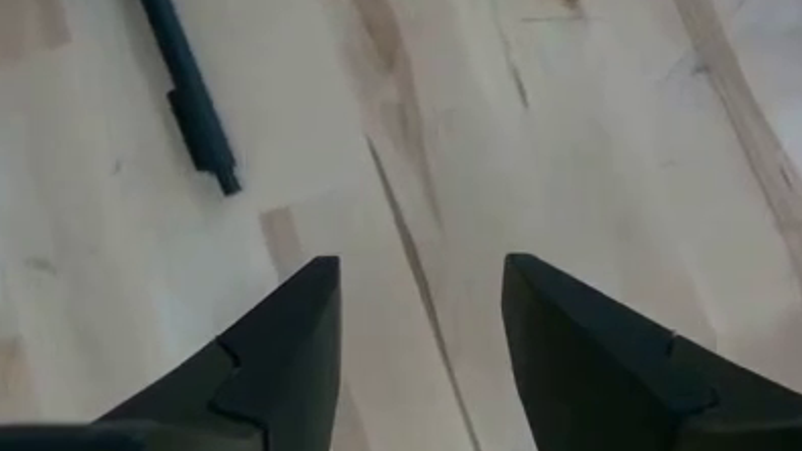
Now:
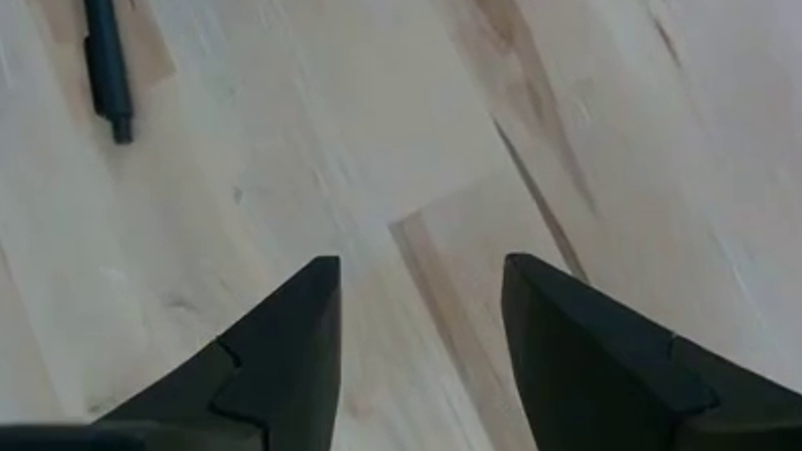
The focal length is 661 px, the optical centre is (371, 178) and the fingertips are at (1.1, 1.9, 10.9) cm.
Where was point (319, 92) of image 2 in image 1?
[211, 82]
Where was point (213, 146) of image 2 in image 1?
[99, 118]
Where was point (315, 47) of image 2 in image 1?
[213, 40]
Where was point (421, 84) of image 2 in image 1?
[306, 90]
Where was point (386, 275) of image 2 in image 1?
[250, 260]
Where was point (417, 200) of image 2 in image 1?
[288, 196]
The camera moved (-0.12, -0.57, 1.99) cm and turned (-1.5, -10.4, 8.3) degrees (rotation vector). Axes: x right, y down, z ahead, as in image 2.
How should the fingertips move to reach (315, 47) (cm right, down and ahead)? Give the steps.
Match in image 1: (213, 40)
Lens distortion: small
With the camera's turn undone = (213, 40) rotated by (1.5, 10.4, -8.3) degrees = (316, 41)
Disparity in y = 41 - 47 = -6 px, too small to triangulate
Estimated depth ~ 21.6 cm
Right of the camera = (x - centre x) * depth / focal length = (315 - 371) * 21.6 / 661 = -1.8 cm
Down from the camera = (y - centre y) * depth / focal length = (47 - 178) * 21.6 / 661 = -4.3 cm
Offset = (right, down, depth) - fingertips = (-1.8, -4.3, 21.6) - (1.1, 1.9, 10.9) = (-2.9, -6.2, 10.7) cm
Between the fingers? no
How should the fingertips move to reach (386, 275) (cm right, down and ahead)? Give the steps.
Match in image 1: (250, 260)
Lens distortion: small
With the camera's turn undone = (250, 260) rotated by (1.5, 10.4, -8.3) degrees = (383, 249)
Disparity in y = 249 - 275 = -26 px
Pixels from centre = 249 - 178 = 71 px
Depth = (focal length * move down - pixels from centre * move ahead) / disparity = (661 * (-0.57) - 71 * 1.99) / (-26) = (-376.77 - 141.29) / (-26) = -518.06 / (-26) = 19.9 cm
Right of the camera = (x - centre x) * depth / focal length = (386 - 371) * 19.9 / 661 = 0.5 cm
Down from the camera = (y - centre y) * depth / focal length = (275 - 178) * 19.9 / 661 = 2.9 cm
Offset = (right, down, depth) - fingertips = (0.5, 2.9, 19.9) - (1.1, 1.9, 10.9) = (-0.6, 1.0, 9.0) cm
Between the fingers? no
